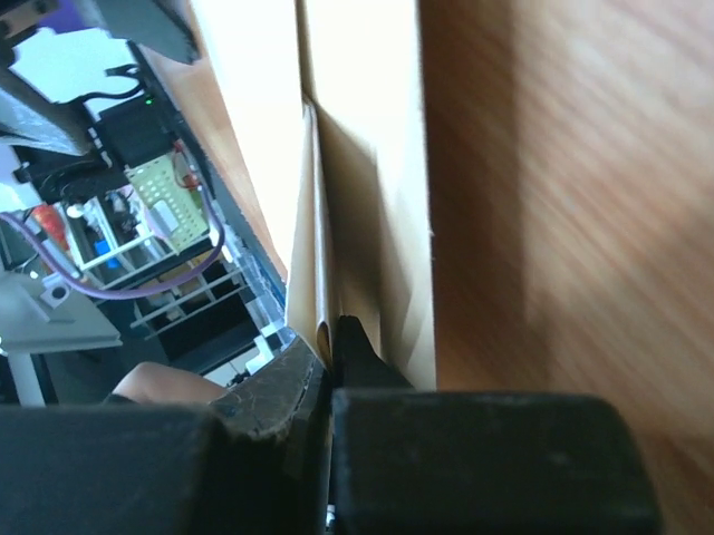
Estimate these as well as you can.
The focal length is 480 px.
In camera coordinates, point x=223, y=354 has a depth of 398.4cm.
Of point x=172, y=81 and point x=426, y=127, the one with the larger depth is point x=172, y=81.
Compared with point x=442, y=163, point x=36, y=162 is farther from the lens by 35.6cm.
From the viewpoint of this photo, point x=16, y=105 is 15.8cm away.
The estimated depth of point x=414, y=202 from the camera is 7.1cm.
